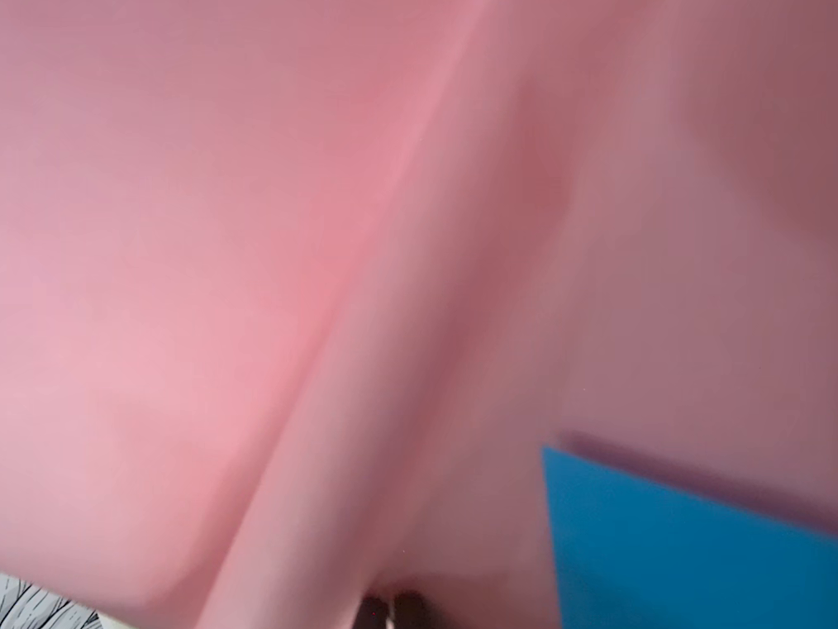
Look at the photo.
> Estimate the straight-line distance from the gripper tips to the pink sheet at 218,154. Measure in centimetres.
The pink sheet at 218,154 lies roughly 7.6 centimetres from the fingertips.
